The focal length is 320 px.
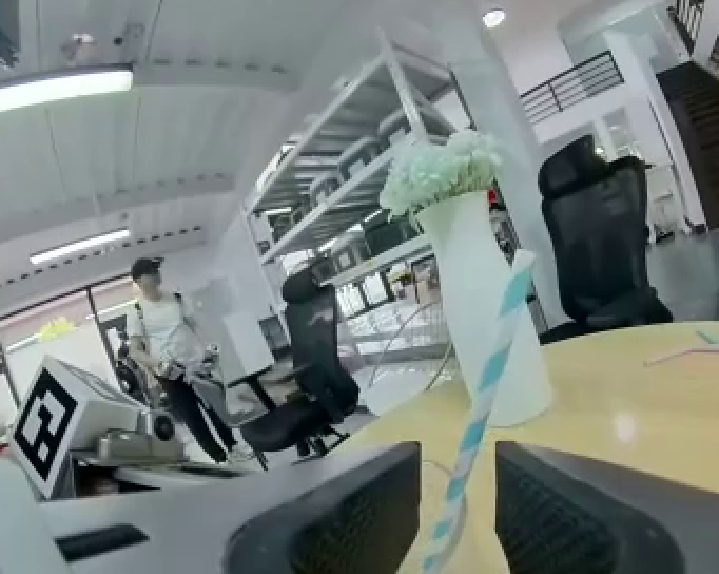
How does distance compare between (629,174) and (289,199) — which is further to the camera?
(289,199)

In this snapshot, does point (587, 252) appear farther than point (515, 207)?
No

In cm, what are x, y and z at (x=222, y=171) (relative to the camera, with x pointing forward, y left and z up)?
(386.3, 172.1, 138.1)

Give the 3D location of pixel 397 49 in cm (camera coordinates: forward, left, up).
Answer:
(126.8, -11.6, 108.1)

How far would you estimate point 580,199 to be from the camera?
0.951 m

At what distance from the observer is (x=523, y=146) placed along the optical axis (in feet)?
4.308

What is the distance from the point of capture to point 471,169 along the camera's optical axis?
266 millimetres

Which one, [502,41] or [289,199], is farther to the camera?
[502,41]

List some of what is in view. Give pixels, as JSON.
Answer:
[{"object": "blue-and-white striped straw", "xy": [486, 389]}]

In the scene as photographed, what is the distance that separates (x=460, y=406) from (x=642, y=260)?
2.856 ft

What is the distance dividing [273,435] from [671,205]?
12.853ft

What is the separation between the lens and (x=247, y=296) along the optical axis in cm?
530.8

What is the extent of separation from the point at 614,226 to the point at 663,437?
969 millimetres

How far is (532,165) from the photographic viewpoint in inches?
51.73

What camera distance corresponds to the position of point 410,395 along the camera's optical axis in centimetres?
116.6

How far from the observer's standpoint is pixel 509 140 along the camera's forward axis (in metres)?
1.359

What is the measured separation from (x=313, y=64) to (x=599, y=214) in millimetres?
2472

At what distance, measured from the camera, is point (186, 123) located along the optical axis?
108.24 inches
